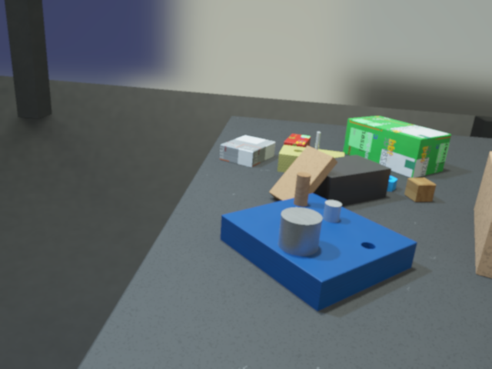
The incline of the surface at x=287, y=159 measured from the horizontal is 90 deg.
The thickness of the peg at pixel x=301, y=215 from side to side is 3.2 centimetres.
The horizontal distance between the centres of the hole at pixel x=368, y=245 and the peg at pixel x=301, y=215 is 5.9 centimetres.
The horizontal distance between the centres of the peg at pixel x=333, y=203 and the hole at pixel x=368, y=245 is 5.2 centimetres.
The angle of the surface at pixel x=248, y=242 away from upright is 0 deg.
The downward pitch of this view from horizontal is 20 deg.
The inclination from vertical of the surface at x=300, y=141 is 88 deg.
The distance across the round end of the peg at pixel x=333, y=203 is 1.5 centimetres.
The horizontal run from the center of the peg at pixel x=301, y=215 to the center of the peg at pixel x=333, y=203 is 6.7 centimetres.
